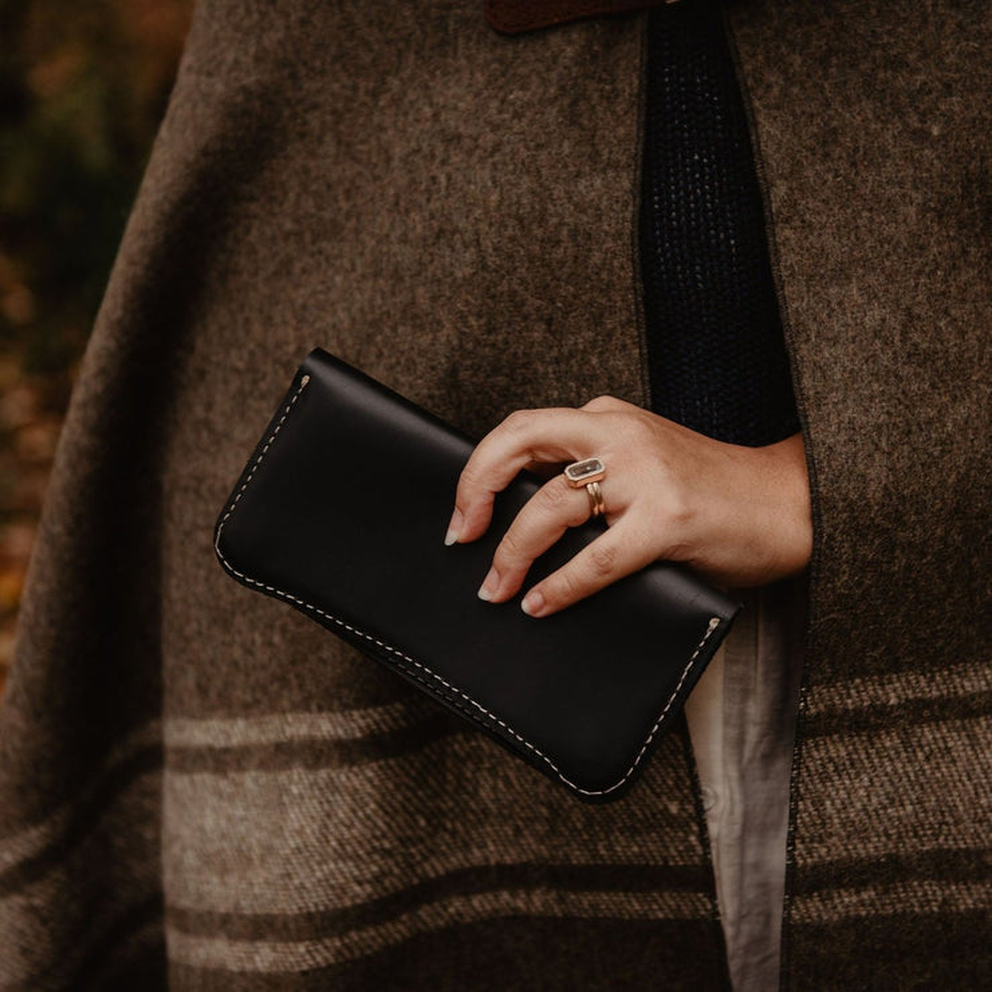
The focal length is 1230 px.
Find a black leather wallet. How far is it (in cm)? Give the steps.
Location: (420, 590)
Endpoints: (255, 449), (669, 723)
Size in the image = sqrt((669 - 255)^2 + (723 - 449)^2) = 496 px
True size: about 20.1 cm
Depth = focal length * true size / size in the image = 1230 * 20.1 / 496 = 49.8 cm
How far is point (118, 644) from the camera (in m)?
0.660
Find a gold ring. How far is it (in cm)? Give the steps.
Location: (589, 480)
Endpoints: (579, 461), (602, 512)
Size in the image = sqrt((602 - 579)^2 + (512 - 461)^2) = 56 px
True size: about 2.1 cm
Depth = focal length * true size / size in the image = 1230 * 2.1 / 56 = 46.1 cm
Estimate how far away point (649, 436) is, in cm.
47.8
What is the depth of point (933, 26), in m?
0.519
